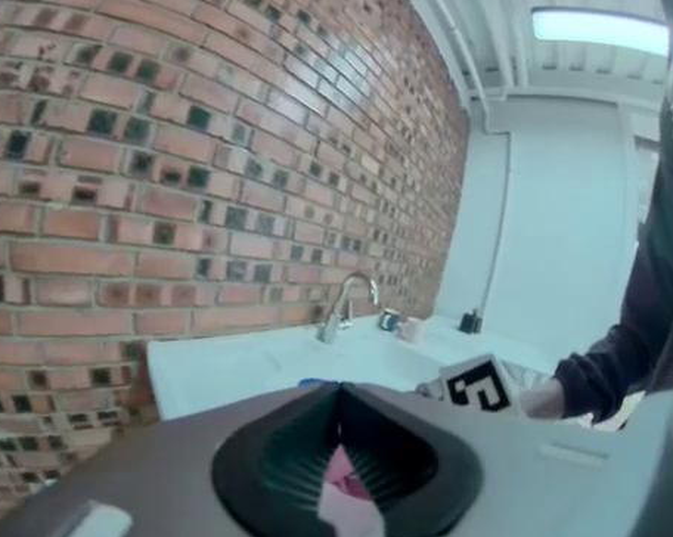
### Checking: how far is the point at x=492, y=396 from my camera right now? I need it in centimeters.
Roughly 15.0 cm

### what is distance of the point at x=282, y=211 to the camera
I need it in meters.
Roughly 0.559 m

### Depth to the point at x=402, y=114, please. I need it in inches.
Roughly 34.0 in

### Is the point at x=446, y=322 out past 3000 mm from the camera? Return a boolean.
False

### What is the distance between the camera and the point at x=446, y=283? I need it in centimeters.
Roughly 174.1 cm

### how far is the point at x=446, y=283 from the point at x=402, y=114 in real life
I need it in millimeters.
Roughly 1348 mm

